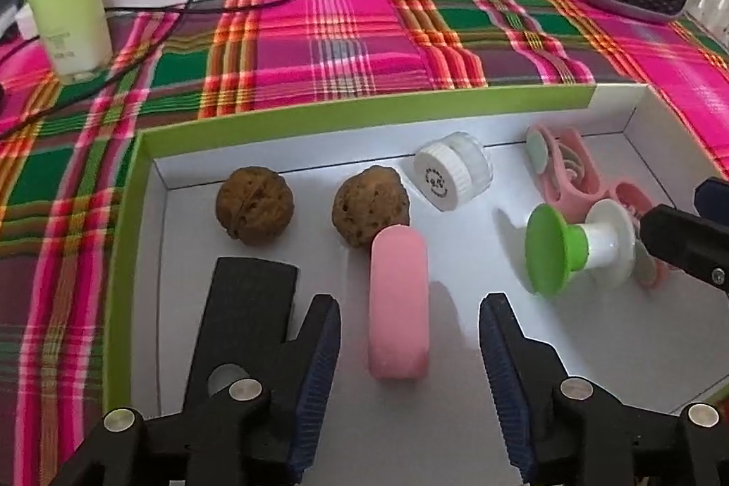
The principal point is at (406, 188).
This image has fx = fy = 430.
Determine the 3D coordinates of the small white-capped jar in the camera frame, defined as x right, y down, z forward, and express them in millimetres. [16, -9, 155]
